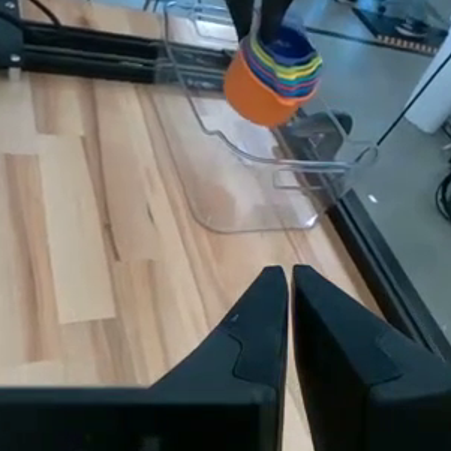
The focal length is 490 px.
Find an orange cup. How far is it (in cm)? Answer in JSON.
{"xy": [261, 107], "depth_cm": 46.2}
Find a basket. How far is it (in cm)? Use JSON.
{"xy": [265, 176], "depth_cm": 44.1}
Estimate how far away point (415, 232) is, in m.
2.10
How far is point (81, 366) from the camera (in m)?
0.34
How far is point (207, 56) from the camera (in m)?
0.67
